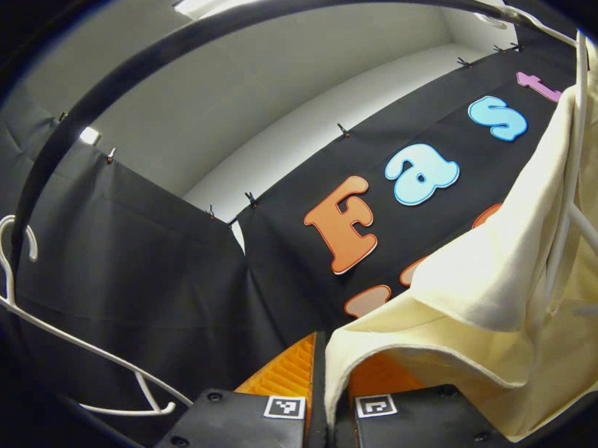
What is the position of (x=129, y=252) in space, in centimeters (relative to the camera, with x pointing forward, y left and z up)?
(51.2, 46.4, -8.6)

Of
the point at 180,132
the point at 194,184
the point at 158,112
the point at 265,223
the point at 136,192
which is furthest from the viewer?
the point at 194,184

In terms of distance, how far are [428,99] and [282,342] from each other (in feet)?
3.795

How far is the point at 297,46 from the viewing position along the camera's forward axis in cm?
117.3

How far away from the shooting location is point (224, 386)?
1.467ft

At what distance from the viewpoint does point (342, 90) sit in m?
1.513

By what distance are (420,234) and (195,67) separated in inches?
61.92

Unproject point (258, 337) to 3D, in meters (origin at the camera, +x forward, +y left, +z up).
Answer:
(0.667, 0.139, -0.411)

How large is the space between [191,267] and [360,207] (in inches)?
23.44

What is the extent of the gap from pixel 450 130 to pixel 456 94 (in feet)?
0.819

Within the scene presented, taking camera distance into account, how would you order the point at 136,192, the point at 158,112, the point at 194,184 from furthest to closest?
the point at 194,184, the point at 158,112, the point at 136,192

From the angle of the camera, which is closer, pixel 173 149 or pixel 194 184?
pixel 173 149

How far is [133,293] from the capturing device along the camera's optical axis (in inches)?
17.98

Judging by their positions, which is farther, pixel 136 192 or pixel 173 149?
pixel 173 149

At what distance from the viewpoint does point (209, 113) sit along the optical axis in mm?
1429

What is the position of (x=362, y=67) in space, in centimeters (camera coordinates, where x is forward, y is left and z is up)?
(151.2, -48.3, 151.2)

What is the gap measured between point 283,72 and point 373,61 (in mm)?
829

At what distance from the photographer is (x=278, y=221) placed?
3.140 feet

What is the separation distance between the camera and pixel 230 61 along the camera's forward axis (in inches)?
44.03

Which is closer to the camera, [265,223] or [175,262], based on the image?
[175,262]

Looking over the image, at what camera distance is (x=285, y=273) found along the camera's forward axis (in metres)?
0.842

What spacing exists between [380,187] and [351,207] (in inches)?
4.79

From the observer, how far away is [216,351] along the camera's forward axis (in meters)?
0.533
